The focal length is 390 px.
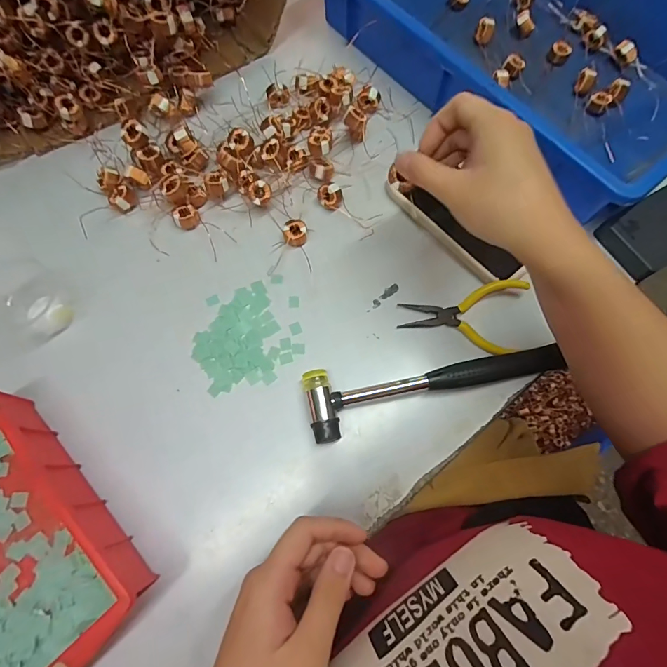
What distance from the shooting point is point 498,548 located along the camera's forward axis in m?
0.224

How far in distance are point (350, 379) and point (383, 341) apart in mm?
48

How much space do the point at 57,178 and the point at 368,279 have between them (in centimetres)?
31.7

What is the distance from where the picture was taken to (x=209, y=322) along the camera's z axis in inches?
14.49

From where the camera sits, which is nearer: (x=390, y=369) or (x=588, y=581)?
(x=588, y=581)

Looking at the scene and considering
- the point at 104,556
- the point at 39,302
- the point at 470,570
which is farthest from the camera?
the point at 39,302

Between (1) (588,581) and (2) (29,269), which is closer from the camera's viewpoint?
(1) (588,581)

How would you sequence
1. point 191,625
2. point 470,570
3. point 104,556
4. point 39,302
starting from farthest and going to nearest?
point 39,302, point 191,625, point 104,556, point 470,570

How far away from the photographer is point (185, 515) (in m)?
0.310

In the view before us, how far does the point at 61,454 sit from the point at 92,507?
0.200 feet

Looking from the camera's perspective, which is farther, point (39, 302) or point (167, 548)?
point (39, 302)

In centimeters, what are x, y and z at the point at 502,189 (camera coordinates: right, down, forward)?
(10.6, -9.0, 24.7)

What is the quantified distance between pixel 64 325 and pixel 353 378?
274 millimetres

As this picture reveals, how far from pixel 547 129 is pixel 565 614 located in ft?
1.206

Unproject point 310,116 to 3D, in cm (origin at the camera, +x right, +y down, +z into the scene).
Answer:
(-2.5, -23.5, 42.5)

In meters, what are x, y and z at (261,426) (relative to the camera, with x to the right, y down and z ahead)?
(-0.063, 0.081, 0.341)

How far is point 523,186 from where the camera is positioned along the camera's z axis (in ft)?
0.798

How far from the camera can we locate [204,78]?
1.323 feet

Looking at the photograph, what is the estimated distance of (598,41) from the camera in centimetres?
45.9

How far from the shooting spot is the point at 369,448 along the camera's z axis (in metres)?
0.333

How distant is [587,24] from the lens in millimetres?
463

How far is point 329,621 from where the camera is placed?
0.703ft

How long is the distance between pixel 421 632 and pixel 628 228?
0.400 meters
